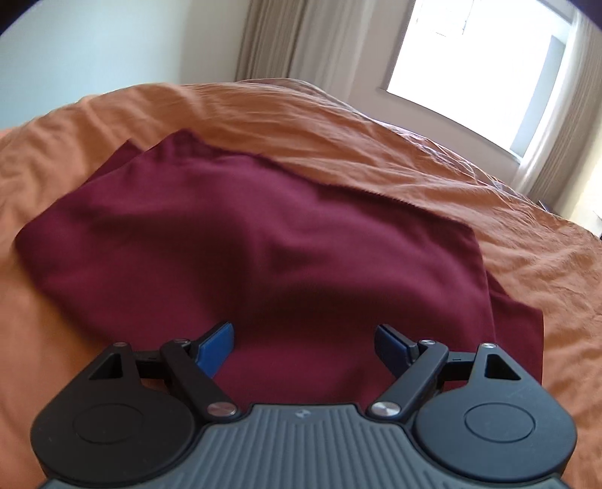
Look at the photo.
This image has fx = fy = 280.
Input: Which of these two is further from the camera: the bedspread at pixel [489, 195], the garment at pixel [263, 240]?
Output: bedspread
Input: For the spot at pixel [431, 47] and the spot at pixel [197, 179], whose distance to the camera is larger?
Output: spot at pixel [431, 47]
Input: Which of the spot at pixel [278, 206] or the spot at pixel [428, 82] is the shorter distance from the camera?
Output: spot at pixel [278, 206]
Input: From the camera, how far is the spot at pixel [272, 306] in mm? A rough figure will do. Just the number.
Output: 172
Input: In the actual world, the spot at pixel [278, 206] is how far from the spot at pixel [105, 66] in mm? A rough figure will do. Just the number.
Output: 1750
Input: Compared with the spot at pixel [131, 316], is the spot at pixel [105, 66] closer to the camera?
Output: no
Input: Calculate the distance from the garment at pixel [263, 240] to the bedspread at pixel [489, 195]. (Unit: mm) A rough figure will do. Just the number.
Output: 448
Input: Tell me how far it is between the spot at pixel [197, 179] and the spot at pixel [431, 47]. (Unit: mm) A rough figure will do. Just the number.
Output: 2706
